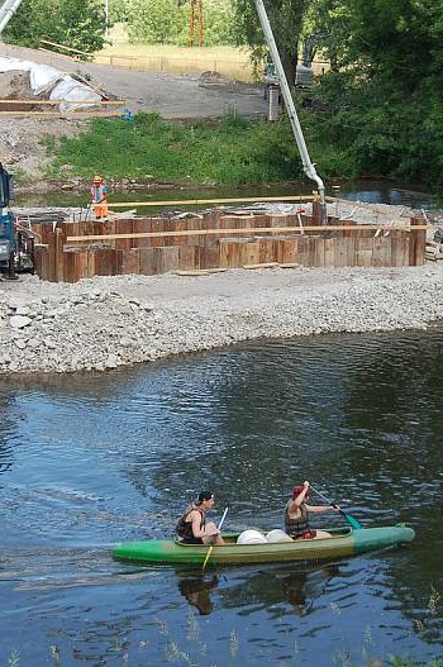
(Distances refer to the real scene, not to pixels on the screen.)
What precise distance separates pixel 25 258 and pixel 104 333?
626 centimetres

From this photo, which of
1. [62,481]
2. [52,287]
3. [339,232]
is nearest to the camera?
[62,481]

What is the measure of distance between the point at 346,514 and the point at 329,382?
7.09 m

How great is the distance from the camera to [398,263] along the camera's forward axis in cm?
3157

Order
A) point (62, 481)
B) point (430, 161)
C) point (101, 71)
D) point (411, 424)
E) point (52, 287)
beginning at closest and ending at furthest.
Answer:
point (62, 481) < point (411, 424) < point (52, 287) < point (430, 161) < point (101, 71)

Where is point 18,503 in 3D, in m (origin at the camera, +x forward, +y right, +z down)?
(16.81, -3.03, 2.53)

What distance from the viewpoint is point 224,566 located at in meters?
15.1

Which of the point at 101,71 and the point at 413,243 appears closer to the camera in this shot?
the point at 413,243

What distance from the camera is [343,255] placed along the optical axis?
31.2m

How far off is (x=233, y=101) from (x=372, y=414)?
4292 cm

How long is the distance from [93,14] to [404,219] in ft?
132

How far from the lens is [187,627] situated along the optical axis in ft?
44.9

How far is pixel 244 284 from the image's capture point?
28972 millimetres

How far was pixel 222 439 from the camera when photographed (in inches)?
772

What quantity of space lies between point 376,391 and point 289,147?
2709cm

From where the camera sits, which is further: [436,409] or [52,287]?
[52,287]

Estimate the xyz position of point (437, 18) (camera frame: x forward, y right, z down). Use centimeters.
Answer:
(3946, 770, -1124)

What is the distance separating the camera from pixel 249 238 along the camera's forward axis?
31.4m

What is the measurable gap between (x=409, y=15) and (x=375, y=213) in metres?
8.72

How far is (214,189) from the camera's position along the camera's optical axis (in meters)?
48.3

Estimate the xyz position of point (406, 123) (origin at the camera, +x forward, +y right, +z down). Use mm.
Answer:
(42975, 7174, -8125)

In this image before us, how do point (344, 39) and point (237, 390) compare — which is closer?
point (237, 390)

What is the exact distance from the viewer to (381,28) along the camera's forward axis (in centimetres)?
4310
